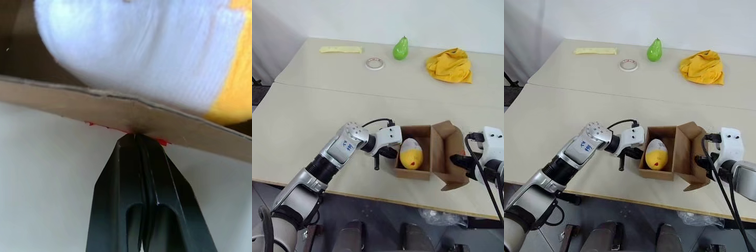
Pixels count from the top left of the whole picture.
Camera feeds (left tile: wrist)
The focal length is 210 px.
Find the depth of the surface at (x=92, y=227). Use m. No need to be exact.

0.05 meters.

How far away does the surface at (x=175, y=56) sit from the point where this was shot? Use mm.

Somewhere near 66 millimeters.

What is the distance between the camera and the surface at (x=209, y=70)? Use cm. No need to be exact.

Approximately 7 centimeters.

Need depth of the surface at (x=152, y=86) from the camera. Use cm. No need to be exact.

Estimated at 7 centimeters.

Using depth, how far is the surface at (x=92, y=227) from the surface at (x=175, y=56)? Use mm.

About 56 millimeters apart.

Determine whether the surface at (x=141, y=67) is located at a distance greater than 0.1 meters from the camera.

nope

